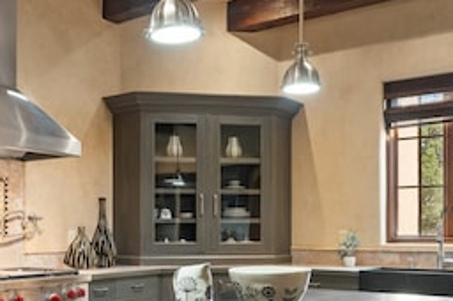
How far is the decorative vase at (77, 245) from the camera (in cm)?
453.5
